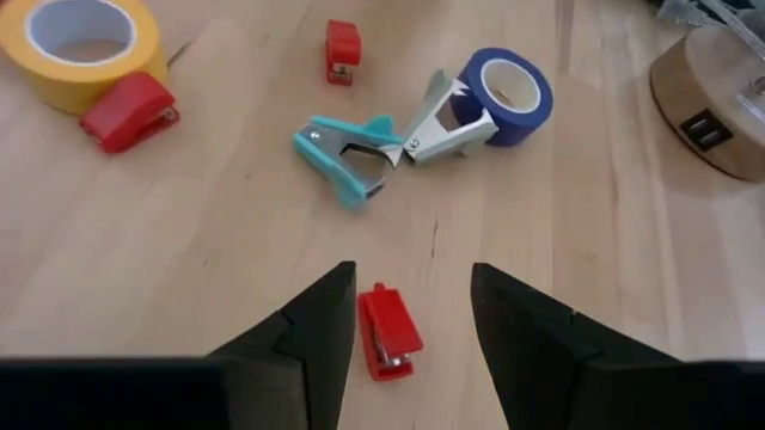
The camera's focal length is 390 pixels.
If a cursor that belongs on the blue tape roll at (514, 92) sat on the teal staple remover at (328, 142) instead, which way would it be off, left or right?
Left.
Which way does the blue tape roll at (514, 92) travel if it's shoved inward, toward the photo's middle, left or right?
Left.
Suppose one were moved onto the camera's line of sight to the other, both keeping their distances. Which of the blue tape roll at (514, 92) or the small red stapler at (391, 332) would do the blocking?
The small red stapler.
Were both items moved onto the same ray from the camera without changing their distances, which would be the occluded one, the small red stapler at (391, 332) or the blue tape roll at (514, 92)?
The blue tape roll.
